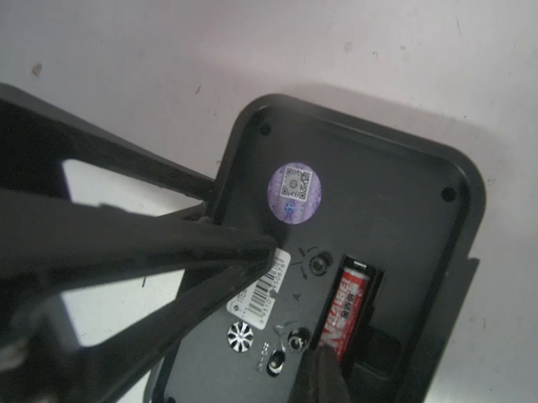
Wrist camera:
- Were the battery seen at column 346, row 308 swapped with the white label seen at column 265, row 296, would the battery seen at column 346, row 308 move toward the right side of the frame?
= no
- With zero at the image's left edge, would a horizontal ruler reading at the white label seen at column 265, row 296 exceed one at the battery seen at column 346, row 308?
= no
